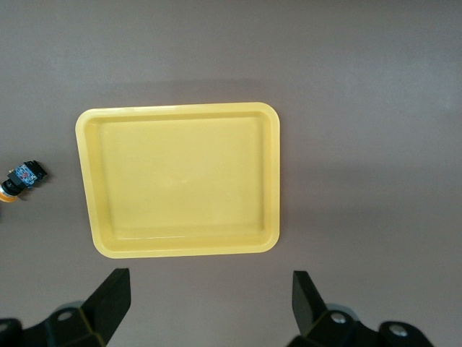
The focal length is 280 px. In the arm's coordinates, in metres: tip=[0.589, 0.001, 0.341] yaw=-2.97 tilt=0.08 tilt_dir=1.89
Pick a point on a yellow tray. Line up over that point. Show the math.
Yellow tray: at (182, 178)
Where the gripper would land: (222, 171)
Gap right in the picture ≈ -0.073 m
Gap up in the picture ≈ -0.013 m
Picture right, in the arm's axes = (cos(yaw), sin(yaw)) = (cos(-2.97), sin(-2.97)) = (-0.985, -0.171)
Picture up, in the arm's axes = (-sin(yaw), cos(yaw)) = (0.171, -0.985)
Move = gap right * picture right + gap up * picture up = -0.073 * (-0.985, -0.171) + (-0.013) * (0.171, -0.985) = (0.070, 0.025) m
Target = tip + move = (0.589, 0.001) + (0.070, 0.025) = (0.659, 0.026) m
Length of the move = sqrt(0.070^2 + 0.025^2) = 0.074 m
Already lined up (within 0.02 m)? 0.074 >= 0.02, so no
